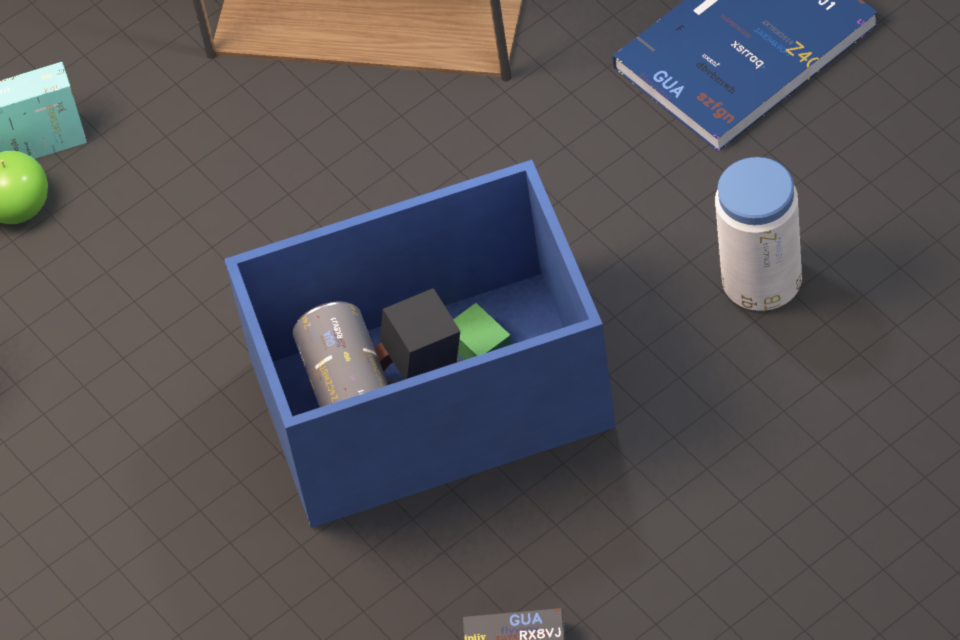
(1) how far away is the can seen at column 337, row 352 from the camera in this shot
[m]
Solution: 3.53 m
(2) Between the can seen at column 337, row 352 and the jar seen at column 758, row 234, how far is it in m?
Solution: 0.40 m
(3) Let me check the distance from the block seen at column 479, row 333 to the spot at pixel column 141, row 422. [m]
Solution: 0.33 m
